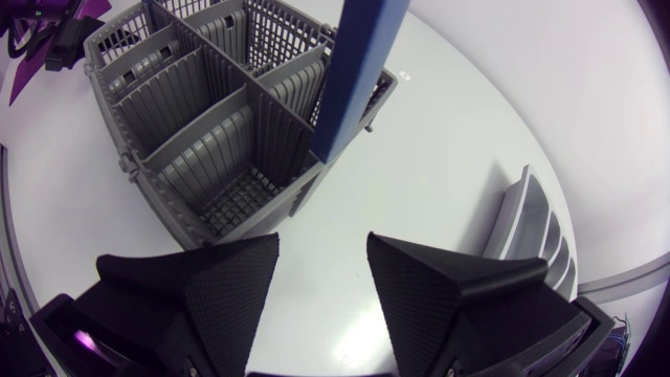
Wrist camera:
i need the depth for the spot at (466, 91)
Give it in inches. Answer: roughly 14.9 inches
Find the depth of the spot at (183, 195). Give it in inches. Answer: roughly 5.8 inches
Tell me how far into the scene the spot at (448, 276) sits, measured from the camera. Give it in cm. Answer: roughly 5.1 centimetres
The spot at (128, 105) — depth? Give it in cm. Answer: roughly 12.1 centimetres
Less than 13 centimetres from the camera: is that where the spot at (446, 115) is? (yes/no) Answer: no
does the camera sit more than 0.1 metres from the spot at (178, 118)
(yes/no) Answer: yes
